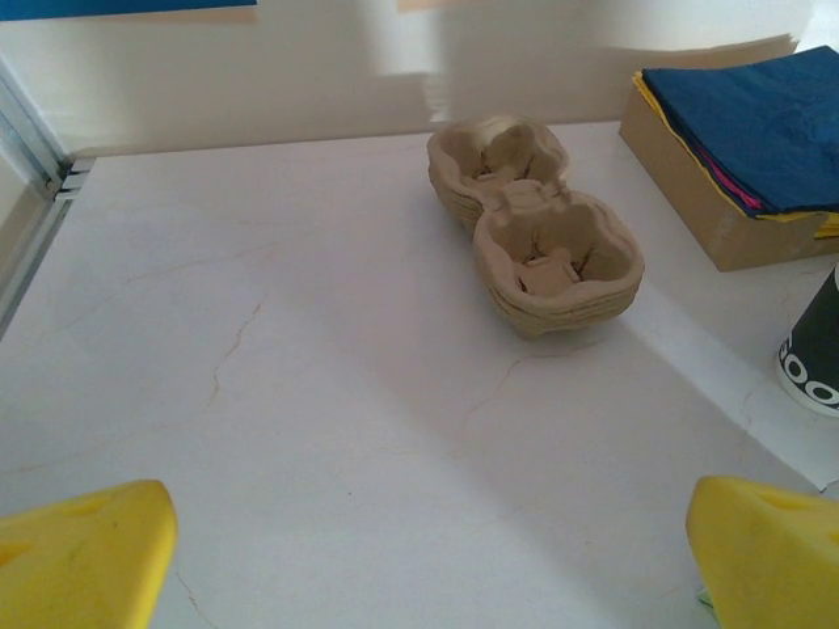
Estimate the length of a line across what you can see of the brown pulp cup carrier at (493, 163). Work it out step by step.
Actual size: about 11.0 cm
Edges: (435, 190), (554, 137)
Apparent size = sqrt((554 - 435)^2 + (190 - 137)^2) = 130 px
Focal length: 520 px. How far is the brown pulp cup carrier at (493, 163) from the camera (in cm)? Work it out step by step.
Depth = focal length * actual size / apparent size = 520 * 11.0 / 130 = 44.0 cm
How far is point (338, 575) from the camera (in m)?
0.294
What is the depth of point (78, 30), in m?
0.477
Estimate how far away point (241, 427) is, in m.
0.353
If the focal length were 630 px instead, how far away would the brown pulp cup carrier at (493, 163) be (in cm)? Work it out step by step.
Depth = focal length * actual size / apparent size = 630 * 11.0 / 130 = 53.3 cm
